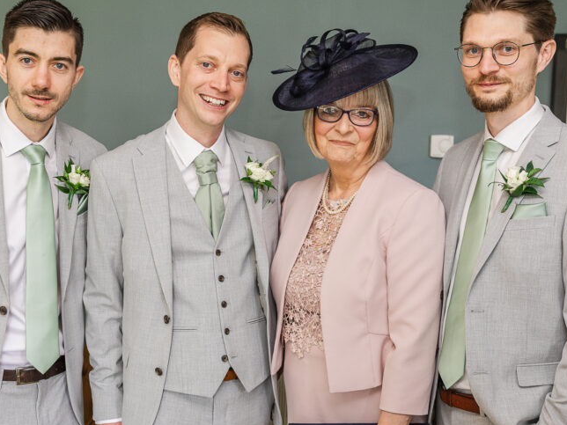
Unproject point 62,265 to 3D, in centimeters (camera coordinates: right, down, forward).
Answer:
(-69, 16, 189)

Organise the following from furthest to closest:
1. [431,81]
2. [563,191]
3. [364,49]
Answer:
[431,81]
[364,49]
[563,191]

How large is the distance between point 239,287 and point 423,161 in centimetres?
143

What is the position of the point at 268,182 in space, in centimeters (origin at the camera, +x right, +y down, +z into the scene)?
(-5, -10, 200)

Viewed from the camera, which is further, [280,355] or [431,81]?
[431,81]

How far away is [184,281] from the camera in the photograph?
1.87 m

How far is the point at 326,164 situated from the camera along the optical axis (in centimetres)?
300

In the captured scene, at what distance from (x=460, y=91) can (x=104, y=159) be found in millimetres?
1783

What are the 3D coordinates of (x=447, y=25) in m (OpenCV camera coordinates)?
(0.76, -0.86, 2.92)

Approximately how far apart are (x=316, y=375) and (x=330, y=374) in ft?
0.29

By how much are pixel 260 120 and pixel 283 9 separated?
520 millimetres

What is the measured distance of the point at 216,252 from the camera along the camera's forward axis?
189cm

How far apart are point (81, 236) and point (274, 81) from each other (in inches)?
53.2

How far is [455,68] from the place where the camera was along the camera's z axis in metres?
2.94

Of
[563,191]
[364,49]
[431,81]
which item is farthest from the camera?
[431,81]

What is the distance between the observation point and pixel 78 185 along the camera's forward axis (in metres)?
1.91

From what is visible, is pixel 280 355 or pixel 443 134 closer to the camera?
pixel 280 355

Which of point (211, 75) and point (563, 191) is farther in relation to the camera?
point (211, 75)

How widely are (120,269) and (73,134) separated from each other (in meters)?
0.51

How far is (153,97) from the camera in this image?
9.65 feet

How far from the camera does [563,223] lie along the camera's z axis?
1.61 m

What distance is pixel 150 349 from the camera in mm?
1834

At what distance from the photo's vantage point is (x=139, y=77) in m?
2.93
